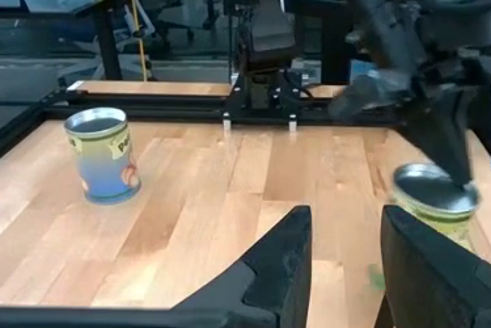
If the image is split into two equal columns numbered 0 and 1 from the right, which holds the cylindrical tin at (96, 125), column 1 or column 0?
Column 1
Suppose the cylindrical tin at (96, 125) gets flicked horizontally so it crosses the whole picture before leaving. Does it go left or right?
Right
